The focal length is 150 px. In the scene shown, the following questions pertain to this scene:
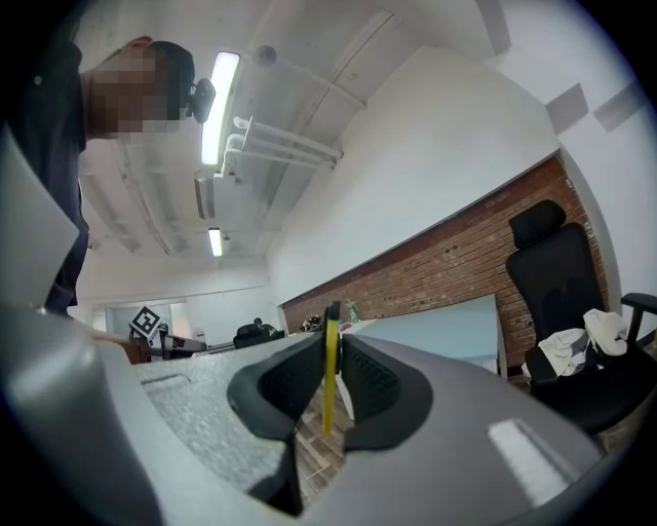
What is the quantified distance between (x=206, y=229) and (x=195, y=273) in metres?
1.684

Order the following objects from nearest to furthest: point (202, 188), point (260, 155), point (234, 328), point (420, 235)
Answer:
1. point (420, 235)
2. point (260, 155)
3. point (202, 188)
4. point (234, 328)

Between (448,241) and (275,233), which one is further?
(275,233)

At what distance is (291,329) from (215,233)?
9.855 ft

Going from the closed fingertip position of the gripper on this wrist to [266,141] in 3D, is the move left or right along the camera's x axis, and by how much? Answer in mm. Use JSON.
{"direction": "left", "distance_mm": 678}

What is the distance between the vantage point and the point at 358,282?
1918mm

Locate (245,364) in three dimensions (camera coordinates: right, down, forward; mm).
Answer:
(-41, 49, 60)

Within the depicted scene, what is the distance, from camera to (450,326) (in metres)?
0.751

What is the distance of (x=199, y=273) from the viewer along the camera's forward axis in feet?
11.582

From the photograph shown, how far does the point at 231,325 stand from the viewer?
140.91 inches

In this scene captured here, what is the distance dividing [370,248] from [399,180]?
2.309 ft

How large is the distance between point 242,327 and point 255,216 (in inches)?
82.36

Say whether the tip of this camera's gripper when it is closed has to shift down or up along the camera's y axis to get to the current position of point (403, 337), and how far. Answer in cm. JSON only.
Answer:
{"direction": "down", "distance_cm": 44.1}

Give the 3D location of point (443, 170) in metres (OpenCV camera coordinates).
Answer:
(0.831, -0.679, 0.921)

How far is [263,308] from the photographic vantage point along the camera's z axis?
416.1 centimetres

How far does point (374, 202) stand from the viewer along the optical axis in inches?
57.69

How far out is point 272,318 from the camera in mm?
4180

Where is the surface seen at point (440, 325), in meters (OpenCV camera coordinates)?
(0.681, 0.402, 0.828)

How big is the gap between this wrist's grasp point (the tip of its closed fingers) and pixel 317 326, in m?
2.074

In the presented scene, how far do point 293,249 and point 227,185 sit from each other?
1.673m

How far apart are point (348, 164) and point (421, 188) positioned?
38.08 inches

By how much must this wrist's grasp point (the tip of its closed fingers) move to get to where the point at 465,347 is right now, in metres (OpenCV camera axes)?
(0.558, 0.306, 0.374)

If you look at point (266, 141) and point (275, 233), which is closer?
point (266, 141)

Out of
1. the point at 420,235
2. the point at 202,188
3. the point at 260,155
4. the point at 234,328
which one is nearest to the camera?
the point at 420,235

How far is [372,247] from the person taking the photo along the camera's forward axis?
1.550 m

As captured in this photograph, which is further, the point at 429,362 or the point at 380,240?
the point at 380,240

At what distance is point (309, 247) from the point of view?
252.0 cm
